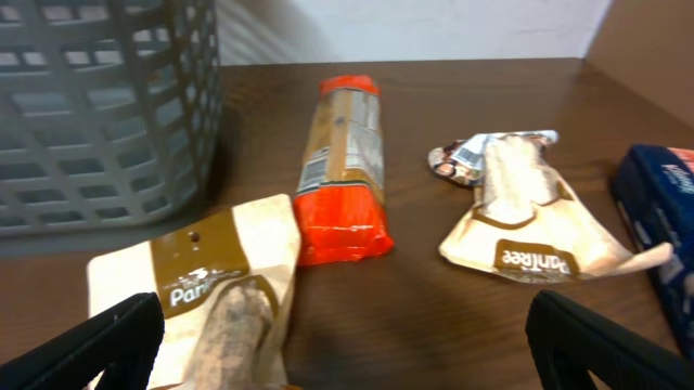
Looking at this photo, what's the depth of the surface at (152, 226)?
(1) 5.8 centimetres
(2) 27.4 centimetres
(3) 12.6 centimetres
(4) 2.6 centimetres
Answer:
2
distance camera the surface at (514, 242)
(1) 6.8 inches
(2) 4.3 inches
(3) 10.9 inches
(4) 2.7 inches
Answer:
3
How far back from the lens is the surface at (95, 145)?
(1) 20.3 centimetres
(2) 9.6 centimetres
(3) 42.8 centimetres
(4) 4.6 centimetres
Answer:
1
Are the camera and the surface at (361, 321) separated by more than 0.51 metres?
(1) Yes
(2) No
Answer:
2
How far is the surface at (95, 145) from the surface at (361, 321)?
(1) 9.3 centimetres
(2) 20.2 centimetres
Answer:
2
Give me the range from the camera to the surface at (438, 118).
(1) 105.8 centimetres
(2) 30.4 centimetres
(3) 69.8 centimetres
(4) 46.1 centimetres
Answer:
4
